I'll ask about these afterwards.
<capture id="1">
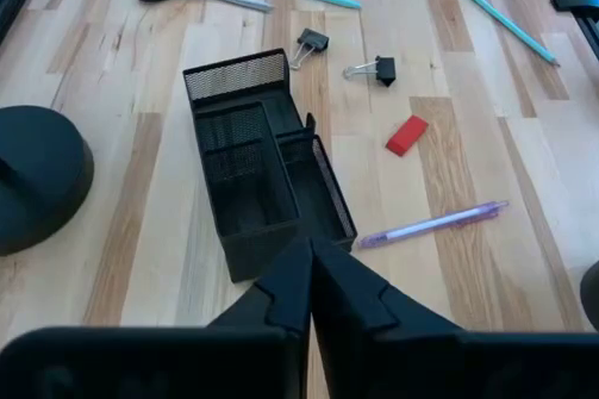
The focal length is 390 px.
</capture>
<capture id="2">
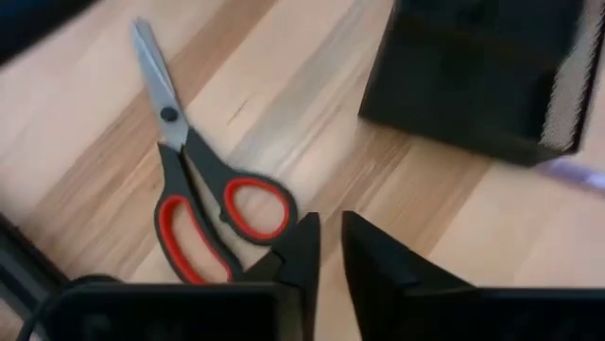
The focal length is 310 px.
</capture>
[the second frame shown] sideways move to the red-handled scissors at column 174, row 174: left 88 millimetres
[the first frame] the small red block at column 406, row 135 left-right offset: right 121 millimetres
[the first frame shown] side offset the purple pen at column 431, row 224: right 127 millimetres
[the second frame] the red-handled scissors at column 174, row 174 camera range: 182 millimetres
